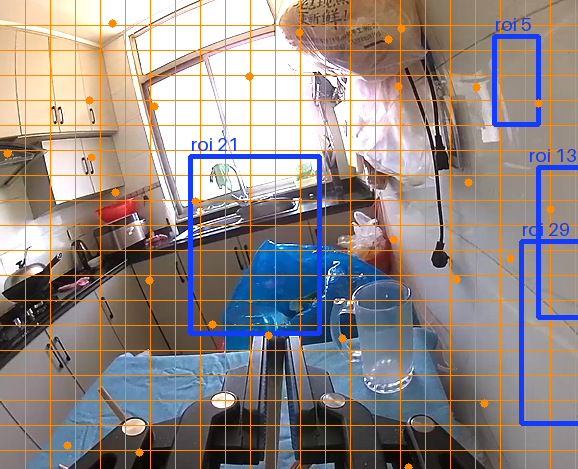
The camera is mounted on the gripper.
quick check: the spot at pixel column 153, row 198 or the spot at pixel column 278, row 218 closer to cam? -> spot at pixel column 278, row 218
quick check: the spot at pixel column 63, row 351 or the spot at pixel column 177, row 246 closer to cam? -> spot at pixel column 63, row 351
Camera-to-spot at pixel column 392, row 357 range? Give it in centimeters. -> 35
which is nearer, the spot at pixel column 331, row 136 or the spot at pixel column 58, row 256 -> spot at pixel column 58, row 256
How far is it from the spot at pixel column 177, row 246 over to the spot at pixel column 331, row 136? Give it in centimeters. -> 110
